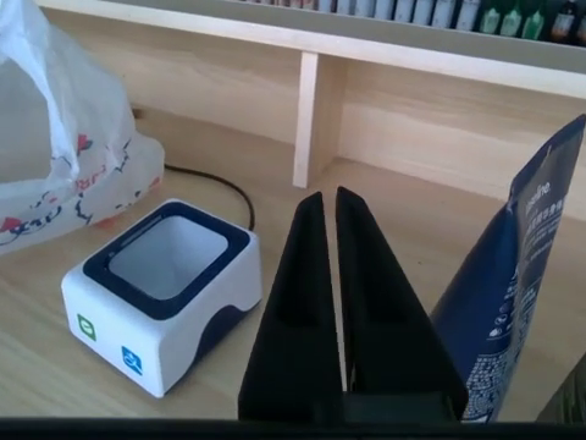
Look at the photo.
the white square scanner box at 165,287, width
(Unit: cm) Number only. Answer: 12.1
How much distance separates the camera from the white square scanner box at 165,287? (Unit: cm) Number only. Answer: 25.1
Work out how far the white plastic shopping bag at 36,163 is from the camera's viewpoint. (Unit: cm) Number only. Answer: 45.9
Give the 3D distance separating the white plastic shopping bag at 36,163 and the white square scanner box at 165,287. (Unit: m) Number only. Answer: 0.324
